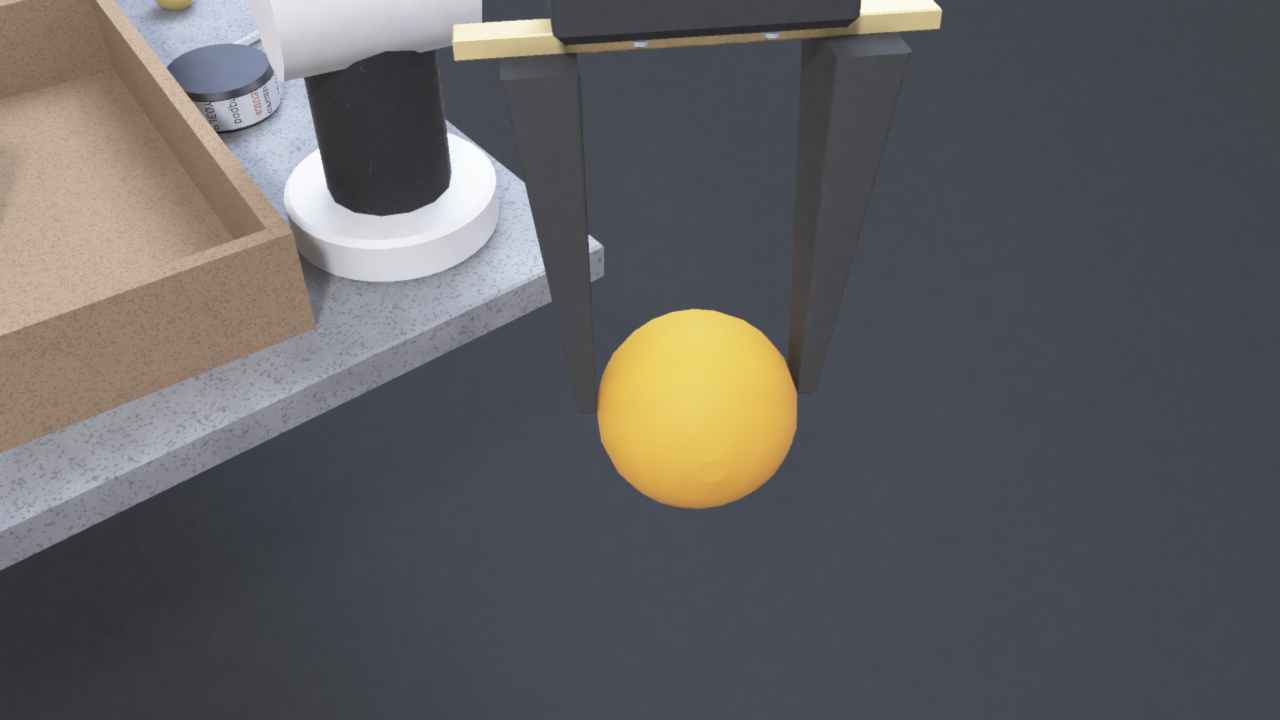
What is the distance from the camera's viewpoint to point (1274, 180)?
1.992 meters

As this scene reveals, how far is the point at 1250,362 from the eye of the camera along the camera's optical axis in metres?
1.649

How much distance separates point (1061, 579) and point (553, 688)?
0.625 meters

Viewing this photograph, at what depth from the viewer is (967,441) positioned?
1527 millimetres

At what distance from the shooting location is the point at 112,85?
911 millimetres

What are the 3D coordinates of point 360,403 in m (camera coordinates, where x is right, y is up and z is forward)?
(-0.388, -0.060, 1.563)

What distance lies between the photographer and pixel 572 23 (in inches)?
10.95

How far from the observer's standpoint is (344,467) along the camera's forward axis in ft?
4.849

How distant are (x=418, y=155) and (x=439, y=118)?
0.028 m

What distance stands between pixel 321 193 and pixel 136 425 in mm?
198

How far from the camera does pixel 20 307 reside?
71.3cm

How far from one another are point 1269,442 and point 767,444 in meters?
1.440

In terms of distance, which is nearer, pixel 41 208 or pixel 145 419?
pixel 145 419

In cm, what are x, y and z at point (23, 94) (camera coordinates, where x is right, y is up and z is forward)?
(-49.2, 21.2, 89.9)

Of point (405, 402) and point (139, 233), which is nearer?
point (139, 233)

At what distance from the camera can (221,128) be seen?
0.859m

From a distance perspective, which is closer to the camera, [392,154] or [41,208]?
[392,154]
